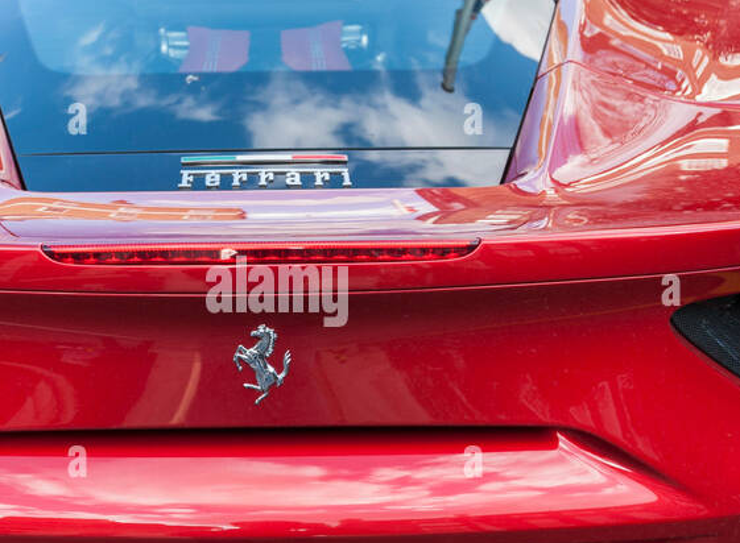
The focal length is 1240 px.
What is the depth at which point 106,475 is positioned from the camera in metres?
1.45

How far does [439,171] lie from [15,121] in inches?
25.1

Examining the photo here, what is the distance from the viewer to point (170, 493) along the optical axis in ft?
4.73

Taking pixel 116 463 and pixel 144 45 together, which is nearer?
pixel 116 463

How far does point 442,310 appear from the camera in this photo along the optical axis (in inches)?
57.0

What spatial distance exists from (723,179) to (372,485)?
1.87 ft

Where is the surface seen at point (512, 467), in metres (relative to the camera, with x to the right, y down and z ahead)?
(0.17, 0.23, 1.49)

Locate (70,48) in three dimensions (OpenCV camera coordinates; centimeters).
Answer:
(-50, -37, 206)

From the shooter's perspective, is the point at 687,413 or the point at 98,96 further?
the point at 98,96

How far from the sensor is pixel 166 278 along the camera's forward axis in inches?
53.9

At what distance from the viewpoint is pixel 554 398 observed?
59.0 inches

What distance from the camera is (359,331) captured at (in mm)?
1454

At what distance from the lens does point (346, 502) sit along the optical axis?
145cm

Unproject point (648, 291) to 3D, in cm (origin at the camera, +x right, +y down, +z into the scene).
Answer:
(32, 3, 147)

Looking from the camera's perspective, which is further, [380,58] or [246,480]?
[380,58]

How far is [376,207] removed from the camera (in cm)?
151

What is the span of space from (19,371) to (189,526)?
0.27 meters

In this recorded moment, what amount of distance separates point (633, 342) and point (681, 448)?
143 millimetres

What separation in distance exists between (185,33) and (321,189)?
58cm

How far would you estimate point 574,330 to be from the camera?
4.86 feet

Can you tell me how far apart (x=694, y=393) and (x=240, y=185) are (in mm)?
648
